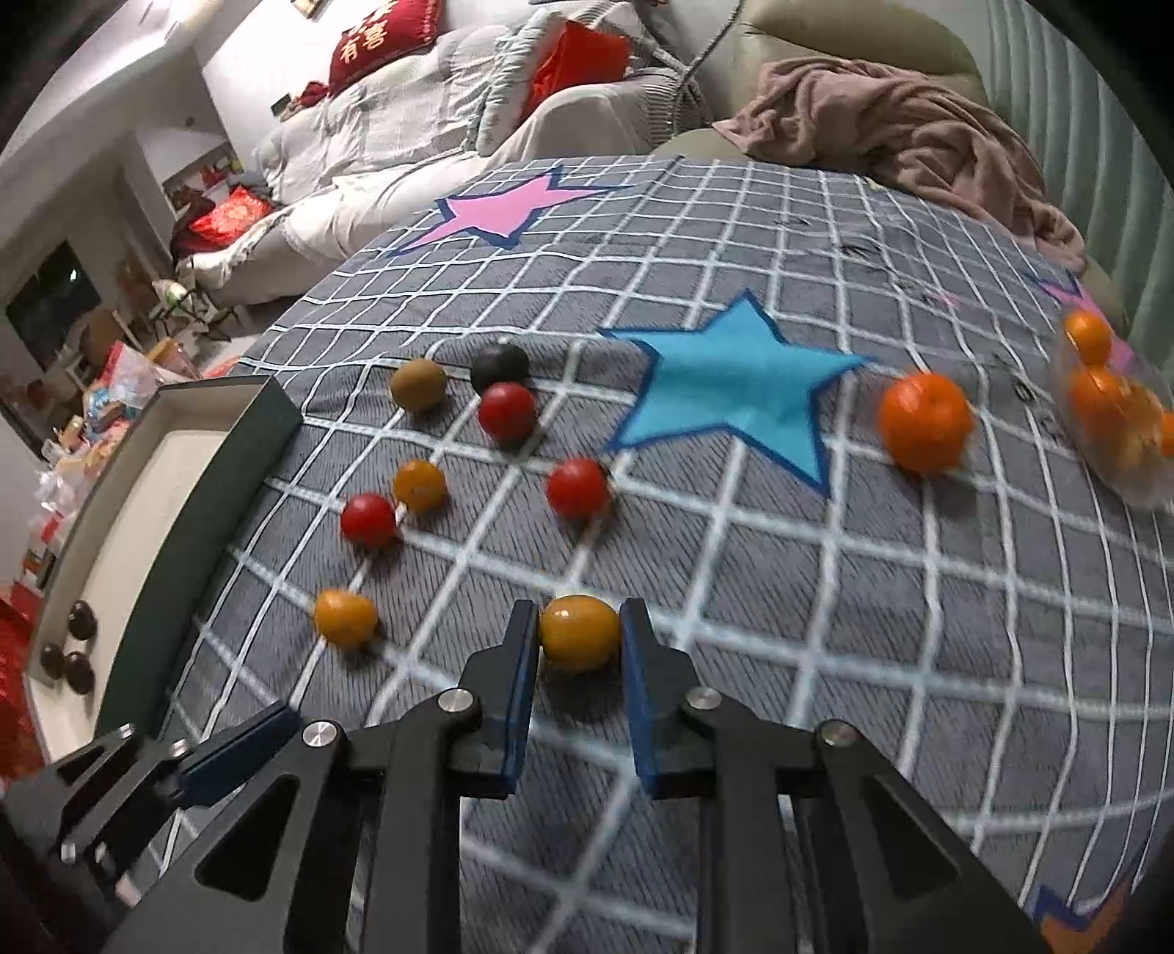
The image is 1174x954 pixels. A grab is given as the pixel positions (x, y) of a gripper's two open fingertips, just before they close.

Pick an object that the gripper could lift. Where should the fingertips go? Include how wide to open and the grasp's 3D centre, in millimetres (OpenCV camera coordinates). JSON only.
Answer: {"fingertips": [[375, 474], [418, 569]], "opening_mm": 56, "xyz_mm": [-71, 6, 165]}

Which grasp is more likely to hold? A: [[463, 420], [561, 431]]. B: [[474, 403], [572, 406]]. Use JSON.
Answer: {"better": "A", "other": "blocked"}

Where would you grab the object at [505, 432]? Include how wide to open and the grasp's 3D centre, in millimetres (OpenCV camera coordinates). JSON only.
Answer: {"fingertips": [[469, 434], [557, 410]], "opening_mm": 38, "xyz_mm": [-26, -32, 180]}

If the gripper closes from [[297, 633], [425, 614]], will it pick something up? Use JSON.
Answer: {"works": true}

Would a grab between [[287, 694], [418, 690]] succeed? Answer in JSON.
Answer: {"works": false, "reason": "misses"}

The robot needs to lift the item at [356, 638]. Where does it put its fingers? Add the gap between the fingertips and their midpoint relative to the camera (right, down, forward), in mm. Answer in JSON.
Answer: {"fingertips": [[349, 680], [361, 578]], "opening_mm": 39, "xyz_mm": [-78, 44, 141]}

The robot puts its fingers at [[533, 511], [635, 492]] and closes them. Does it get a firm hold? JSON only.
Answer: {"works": true}

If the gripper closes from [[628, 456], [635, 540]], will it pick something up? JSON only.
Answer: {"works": false, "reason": "slips"}

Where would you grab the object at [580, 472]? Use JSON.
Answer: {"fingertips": [[580, 547], [583, 455]]}

